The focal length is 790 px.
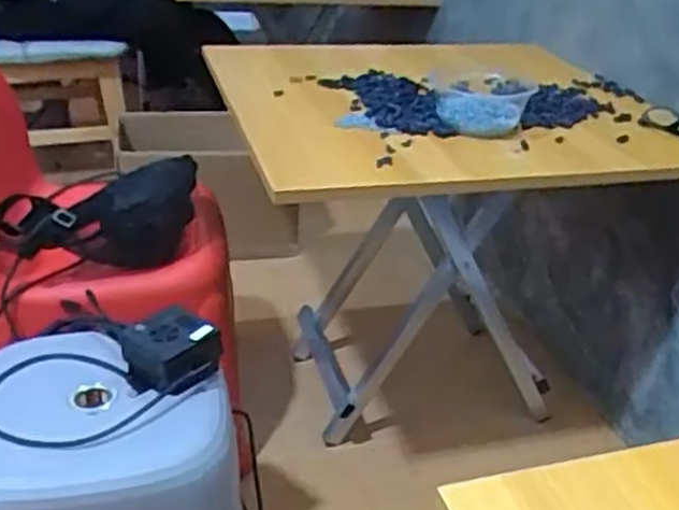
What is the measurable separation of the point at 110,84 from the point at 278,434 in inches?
38.98

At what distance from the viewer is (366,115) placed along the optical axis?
1015mm

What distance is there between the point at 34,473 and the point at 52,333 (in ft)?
0.80

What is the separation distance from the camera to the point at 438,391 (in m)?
1.44

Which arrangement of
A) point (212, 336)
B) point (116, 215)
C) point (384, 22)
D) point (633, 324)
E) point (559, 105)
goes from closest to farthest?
point (212, 336) → point (116, 215) → point (559, 105) → point (633, 324) → point (384, 22)

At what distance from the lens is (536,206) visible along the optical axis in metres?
1.47

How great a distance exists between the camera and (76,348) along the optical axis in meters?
0.88

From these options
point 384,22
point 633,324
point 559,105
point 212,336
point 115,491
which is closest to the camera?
point 115,491

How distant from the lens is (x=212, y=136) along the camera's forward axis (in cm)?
169.1

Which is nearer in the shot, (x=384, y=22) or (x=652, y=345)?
(x=652, y=345)

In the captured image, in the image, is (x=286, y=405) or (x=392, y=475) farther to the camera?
(x=286, y=405)

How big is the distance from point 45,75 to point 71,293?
104.5 centimetres

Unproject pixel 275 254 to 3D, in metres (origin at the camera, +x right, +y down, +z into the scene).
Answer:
(-0.136, -0.001, 1.697)

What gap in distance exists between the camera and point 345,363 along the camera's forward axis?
4.645ft

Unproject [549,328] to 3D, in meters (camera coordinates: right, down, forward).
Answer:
(0.410, 0.144, 1.518)

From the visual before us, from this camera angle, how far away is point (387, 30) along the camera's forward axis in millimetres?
2028

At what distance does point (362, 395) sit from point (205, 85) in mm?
1203

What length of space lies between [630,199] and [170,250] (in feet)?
2.41

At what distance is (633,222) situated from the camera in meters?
1.27

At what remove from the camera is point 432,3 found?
187.2 cm

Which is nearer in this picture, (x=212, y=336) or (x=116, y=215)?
(x=212, y=336)

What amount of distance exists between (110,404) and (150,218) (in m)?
0.29

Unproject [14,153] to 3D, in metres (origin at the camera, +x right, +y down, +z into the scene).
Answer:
(-0.464, -0.145, 1.154)
